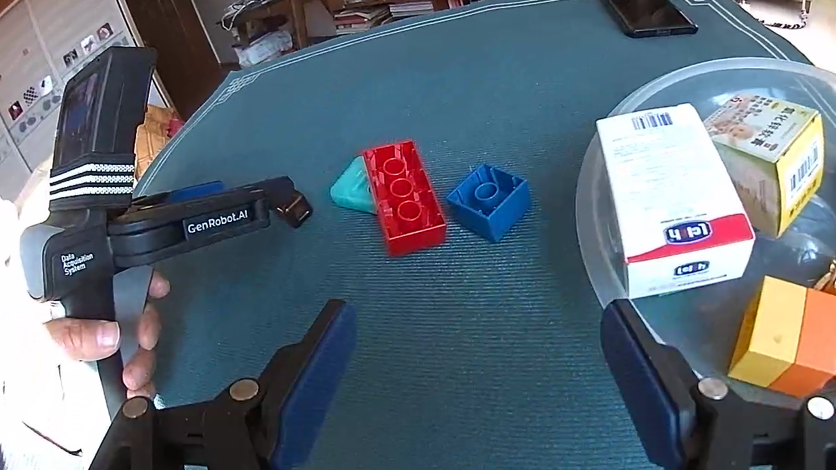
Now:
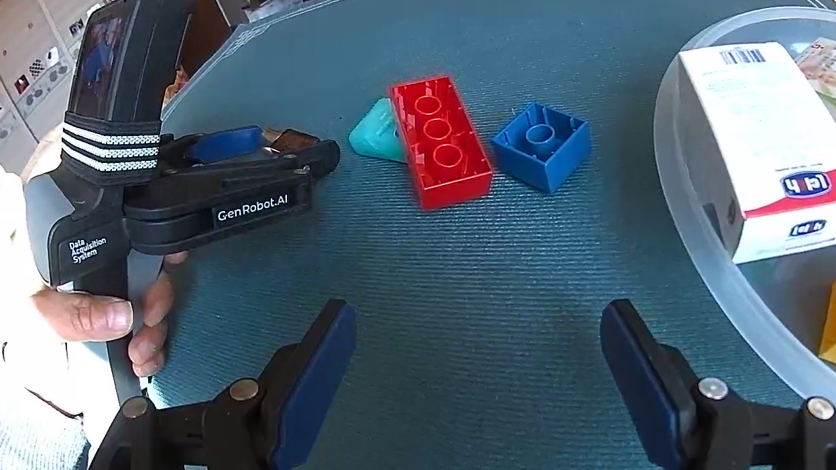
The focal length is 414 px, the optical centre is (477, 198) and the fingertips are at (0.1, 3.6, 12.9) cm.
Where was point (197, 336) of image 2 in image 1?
[186, 367]
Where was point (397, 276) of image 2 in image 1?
[368, 310]
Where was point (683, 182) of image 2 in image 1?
[596, 233]
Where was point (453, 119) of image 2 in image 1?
[415, 179]
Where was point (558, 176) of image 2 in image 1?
[500, 227]
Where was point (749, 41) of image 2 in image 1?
[663, 105]
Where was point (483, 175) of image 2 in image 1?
[438, 227]
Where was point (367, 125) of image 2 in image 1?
[344, 181]
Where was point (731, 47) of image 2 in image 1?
[643, 113]
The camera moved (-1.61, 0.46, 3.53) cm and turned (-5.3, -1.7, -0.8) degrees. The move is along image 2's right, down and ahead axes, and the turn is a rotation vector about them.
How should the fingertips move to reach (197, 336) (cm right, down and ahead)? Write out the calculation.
Same point in image 1: (186, 367)
Lens distortion: too large to triangulate
Estimated depth ≈ 17.3 cm
Right of the camera ≈ -14.8 cm
Down from the camera ≈ 7.3 cm
Offset = (right, down, depth) - fingertips = (-14.8, 7.3, 17.3) - (0.1, 3.6, 12.9) = (-14.9, 3.7, 4.4) cm
Would closing now pinch that exact spot? no
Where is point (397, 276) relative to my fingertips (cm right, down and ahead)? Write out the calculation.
Same point in image 1: (368, 310)
Lens distortion: too large to triangulate
Estimated depth ≈ 16.9 cm
Right of the camera = (x - centre x) · depth / focal length = (397 - 477) · 16.9 / 414 = -3.3 cm
Down from the camera = (y - centre y) · depth / focal length = (276 - 198) · 16.9 / 414 = 3.2 cm
Offset = (right, down, depth) - fingertips = (-3.3, 3.2, 16.9) - (0.1, 3.6, 12.9) = (-3.4, -0.4, 4.0) cm
Would closing now pinch that exact spot? no
